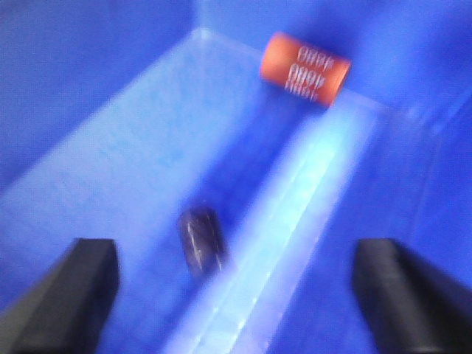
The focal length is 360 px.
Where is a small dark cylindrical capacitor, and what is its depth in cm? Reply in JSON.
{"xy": [200, 240], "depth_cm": 29.0}
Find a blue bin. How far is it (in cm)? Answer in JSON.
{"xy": [111, 147], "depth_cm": 34.5}
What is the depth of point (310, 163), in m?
0.356
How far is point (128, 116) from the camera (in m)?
0.367
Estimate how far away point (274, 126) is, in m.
0.380
